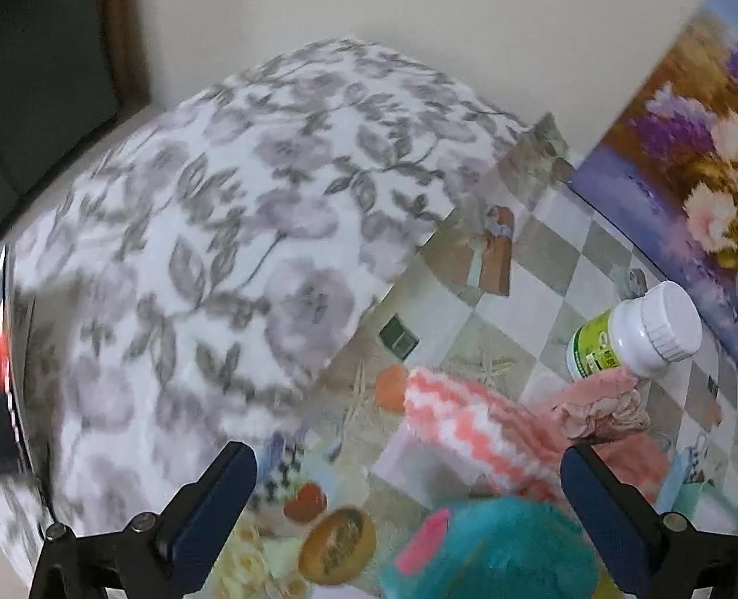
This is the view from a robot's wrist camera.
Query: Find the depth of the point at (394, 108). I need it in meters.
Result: 0.351 meters
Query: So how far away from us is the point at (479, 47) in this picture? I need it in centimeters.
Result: 36.9 centimeters
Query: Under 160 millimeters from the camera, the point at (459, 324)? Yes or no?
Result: no
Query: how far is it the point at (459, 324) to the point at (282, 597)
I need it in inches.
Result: 8.3 inches
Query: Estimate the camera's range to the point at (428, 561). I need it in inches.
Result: 4.4 inches
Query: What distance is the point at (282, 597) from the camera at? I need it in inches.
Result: 5.7 inches
